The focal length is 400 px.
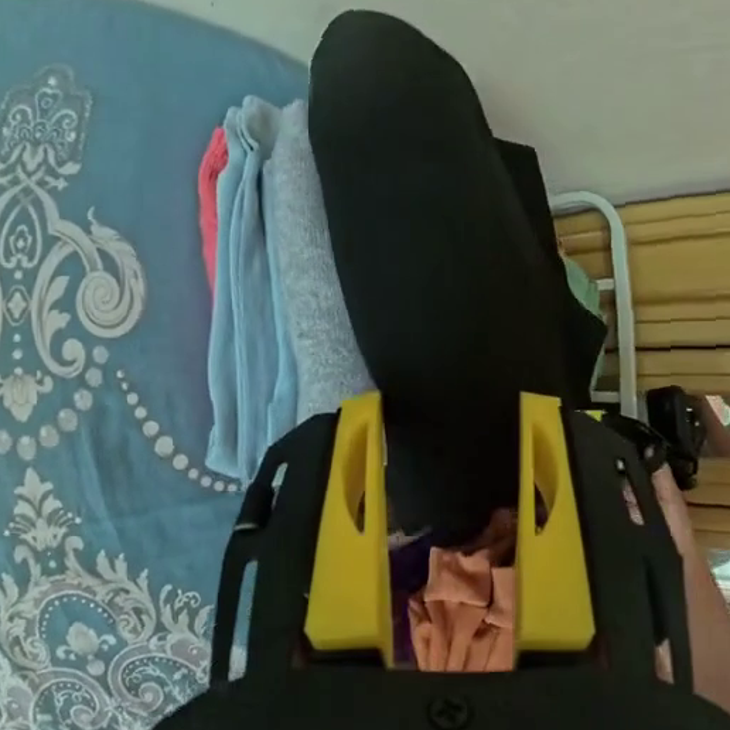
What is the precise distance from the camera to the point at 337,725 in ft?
0.137

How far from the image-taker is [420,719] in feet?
0.133

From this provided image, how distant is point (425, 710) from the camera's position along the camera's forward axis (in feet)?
0.136

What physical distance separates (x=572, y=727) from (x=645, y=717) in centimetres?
1.2

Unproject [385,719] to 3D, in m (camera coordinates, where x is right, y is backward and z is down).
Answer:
(0.000, -0.041, 0.049)

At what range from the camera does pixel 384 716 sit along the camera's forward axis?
0.137 ft

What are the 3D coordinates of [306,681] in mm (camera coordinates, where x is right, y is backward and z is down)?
(-11, -48, 47)

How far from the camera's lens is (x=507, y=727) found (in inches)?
1.45

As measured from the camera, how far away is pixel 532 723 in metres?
0.037

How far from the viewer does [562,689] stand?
0.039 m

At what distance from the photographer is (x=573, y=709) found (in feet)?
0.119

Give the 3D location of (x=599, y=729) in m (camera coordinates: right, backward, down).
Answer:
(0.030, -0.033, 0.050)

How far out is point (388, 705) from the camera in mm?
43
